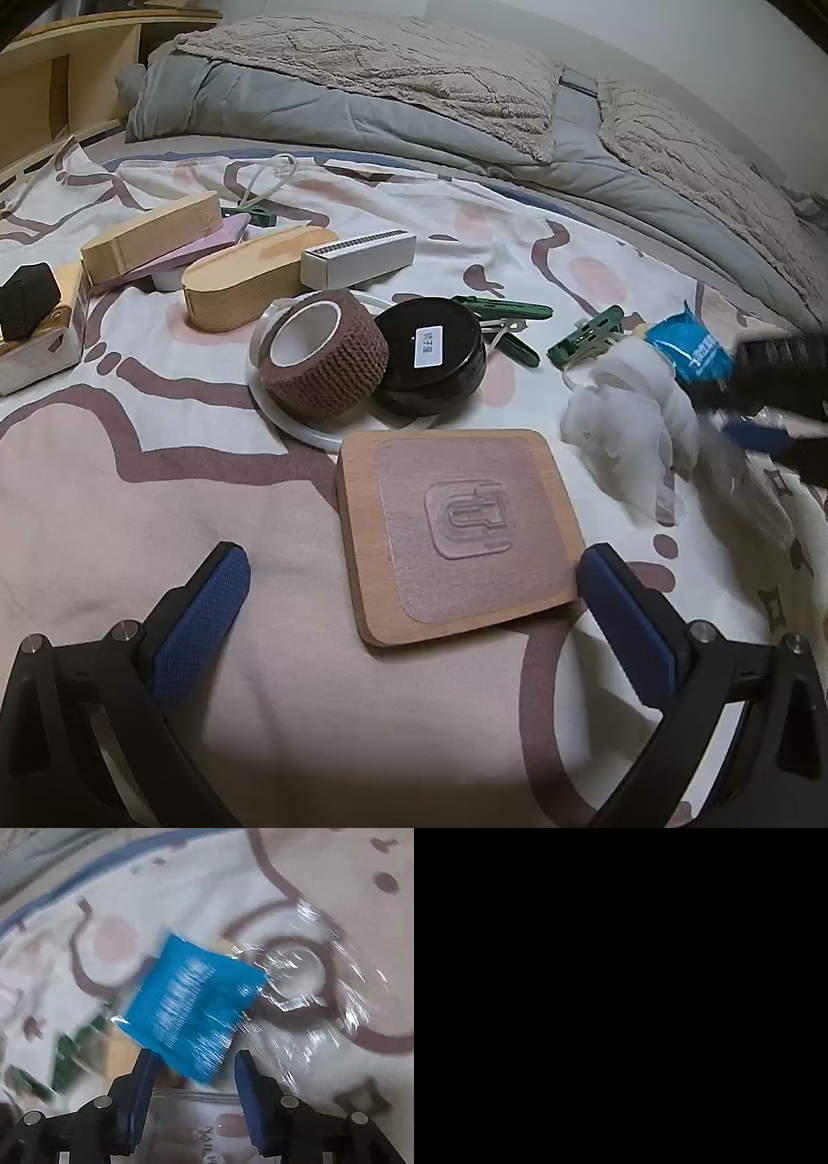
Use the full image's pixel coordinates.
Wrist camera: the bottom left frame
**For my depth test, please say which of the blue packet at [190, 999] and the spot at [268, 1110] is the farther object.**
The blue packet at [190, 999]

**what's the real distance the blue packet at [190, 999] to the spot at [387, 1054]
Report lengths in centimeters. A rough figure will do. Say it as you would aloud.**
Eleven centimetres

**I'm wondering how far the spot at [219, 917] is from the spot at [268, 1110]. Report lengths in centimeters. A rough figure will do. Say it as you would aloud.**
Thirteen centimetres

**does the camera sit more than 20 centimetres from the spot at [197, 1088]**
No

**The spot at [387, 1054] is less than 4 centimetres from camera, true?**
No

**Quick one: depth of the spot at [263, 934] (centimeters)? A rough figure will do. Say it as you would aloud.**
Fifteen centimetres

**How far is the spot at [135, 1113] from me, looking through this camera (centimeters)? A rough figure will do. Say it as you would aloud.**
Seven centimetres

